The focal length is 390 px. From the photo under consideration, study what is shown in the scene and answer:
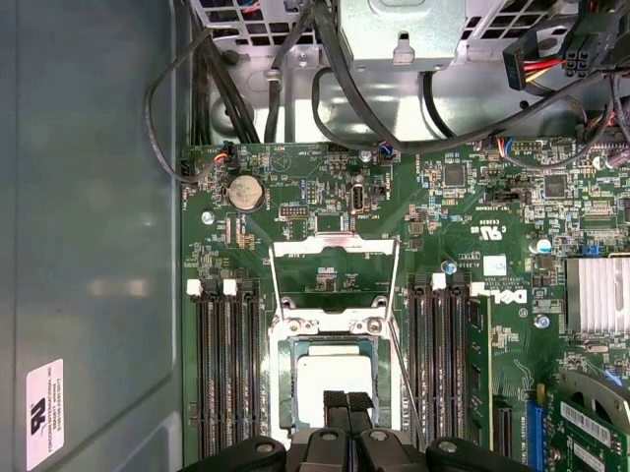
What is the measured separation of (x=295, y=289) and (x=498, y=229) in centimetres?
12.4

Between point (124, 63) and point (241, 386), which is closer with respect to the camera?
point (124, 63)

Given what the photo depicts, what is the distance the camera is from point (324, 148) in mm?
232

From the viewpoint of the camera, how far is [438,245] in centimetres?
22.8

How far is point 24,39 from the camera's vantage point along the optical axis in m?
0.118

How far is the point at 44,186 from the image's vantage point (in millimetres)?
125

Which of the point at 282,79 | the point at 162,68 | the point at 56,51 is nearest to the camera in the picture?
the point at 56,51

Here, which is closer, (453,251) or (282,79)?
(453,251)

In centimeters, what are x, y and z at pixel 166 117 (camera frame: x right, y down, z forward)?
(-8.4, -7.1, 22.1)

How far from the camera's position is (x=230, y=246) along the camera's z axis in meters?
0.233

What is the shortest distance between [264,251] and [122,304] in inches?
3.33

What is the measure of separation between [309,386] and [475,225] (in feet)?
0.440

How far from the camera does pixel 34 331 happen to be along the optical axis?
120 millimetres

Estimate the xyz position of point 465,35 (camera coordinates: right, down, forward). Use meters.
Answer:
(0.090, -0.123, 0.230)

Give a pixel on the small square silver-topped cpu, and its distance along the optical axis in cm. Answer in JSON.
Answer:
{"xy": [329, 375], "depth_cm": 22.0}

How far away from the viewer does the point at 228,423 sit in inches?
9.00

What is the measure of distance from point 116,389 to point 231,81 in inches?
7.23

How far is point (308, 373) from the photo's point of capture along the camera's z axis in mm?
221
